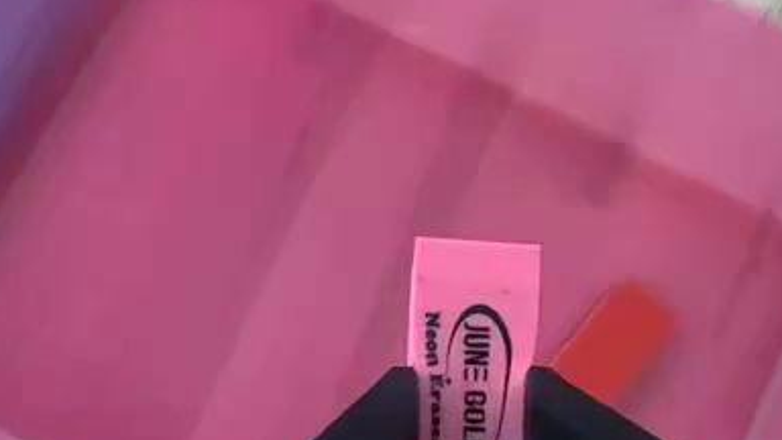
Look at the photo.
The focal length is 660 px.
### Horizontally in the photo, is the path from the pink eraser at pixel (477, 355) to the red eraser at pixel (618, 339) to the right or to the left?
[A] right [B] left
[A] right

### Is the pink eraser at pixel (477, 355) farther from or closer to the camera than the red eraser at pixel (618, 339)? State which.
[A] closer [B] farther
[A] closer

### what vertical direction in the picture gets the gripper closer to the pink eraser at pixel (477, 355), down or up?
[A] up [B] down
[A] up

